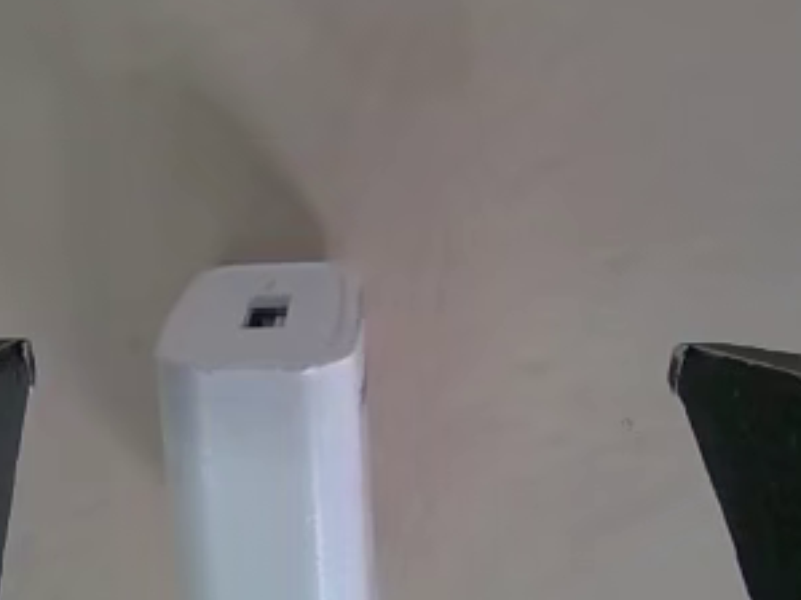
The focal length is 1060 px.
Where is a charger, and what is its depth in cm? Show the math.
Position in the image: (269, 480)
Endpoints: (179, 509), (369, 500)
Apparent size = √((369 − 179)² + (509 − 500)²) = 190 px
Physical size ≈ 2.2 cm
Depth = focal length × physical size / apparent size = 1060 × 2.2 / 190 = 12.3 cm
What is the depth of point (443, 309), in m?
0.14
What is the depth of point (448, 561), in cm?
14.7
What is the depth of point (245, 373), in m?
0.12
